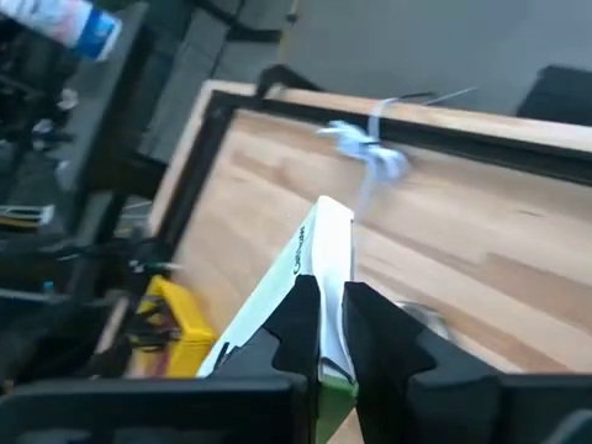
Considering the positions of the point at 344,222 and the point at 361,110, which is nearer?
the point at 344,222

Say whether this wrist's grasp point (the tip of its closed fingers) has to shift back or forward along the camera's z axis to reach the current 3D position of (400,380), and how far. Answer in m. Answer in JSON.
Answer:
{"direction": "back", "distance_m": 0.049}

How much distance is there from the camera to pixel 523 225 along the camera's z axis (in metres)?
0.315

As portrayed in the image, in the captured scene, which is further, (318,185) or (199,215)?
(199,215)

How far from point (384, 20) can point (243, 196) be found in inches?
49.57

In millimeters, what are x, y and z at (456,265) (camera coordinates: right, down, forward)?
(139, 38, 345)

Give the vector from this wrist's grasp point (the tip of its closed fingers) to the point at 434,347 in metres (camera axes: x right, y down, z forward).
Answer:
(0.012, 0.002, -0.043)

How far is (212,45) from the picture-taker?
10.322 feet

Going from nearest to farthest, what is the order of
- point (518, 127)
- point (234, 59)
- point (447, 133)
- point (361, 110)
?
point (518, 127)
point (447, 133)
point (361, 110)
point (234, 59)

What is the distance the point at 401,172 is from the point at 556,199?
14.5 cm

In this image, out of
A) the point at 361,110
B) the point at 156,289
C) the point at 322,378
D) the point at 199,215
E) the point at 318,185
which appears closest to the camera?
the point at 322,378

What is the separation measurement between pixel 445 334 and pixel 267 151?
0.387 meters

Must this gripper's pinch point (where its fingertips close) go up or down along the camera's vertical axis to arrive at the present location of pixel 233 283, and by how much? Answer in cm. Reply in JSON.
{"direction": "down", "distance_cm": 7.0}

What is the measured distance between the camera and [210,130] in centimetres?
74.3

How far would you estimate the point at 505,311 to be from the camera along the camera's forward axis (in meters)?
0.308

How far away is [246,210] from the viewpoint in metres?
0.610

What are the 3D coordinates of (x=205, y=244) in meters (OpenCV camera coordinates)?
(-0.151, 0.038, 0.670)

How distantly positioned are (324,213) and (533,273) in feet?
0.773

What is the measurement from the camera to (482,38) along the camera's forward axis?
1191mm

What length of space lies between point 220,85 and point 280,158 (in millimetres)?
284

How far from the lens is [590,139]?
0.931 ft

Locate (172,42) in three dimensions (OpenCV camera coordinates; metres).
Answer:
(-1.156, -1.674, 3.732)

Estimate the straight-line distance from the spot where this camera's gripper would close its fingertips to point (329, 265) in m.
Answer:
0.011

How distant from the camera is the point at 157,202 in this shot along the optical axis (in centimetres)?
86.5

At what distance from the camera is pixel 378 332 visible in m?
0.073

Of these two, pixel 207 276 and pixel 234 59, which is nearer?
pixel 207 276

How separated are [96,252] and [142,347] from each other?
0.630 ft
